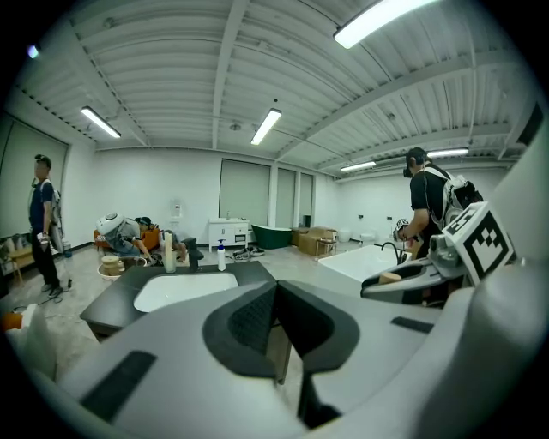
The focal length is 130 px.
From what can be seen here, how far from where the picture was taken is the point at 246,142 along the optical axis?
9.647 ft

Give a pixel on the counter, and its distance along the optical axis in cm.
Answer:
[249, 274], 62.5 cm

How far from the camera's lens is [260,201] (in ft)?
12.45

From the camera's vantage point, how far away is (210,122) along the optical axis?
2024 millimetres

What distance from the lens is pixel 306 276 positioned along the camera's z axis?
1.97 metres

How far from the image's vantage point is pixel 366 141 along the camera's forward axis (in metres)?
2.31

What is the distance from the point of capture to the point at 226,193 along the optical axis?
3329mm

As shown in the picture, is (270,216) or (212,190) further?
(270,216)

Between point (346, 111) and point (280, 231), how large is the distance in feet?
9.54

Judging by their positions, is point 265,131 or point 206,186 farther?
point 206,186

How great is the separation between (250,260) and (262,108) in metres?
2.82

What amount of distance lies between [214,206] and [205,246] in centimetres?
108.2

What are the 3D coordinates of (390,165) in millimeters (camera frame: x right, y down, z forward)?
(3363, -1534, 2848)

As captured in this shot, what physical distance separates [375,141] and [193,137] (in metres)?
4.25

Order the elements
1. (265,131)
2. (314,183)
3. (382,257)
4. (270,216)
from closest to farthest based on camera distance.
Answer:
(382,257)
(265,131)
(270,216)
(314,183)

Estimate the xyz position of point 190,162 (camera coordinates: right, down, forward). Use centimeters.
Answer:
(-214.2, -142.6, 278.4)

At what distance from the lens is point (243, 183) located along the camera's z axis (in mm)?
3518

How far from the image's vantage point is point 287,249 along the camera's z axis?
3315mm
